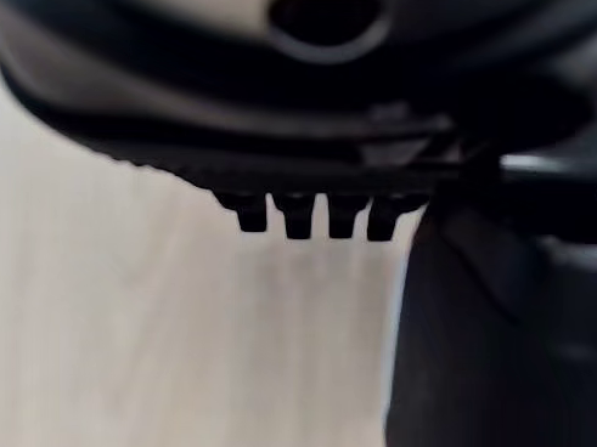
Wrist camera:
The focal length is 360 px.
> Please verify whether the lens is less than 70 mm from pixel (534, 298). Return a boolean.
True
> Pixel (202, 32) and pixel (454, 407): which of them is farther from the lens?
Pixel (202, 32), I'd say.
> Give me the range from the camera to pixel (414, 375).
It's about 72 mm away.
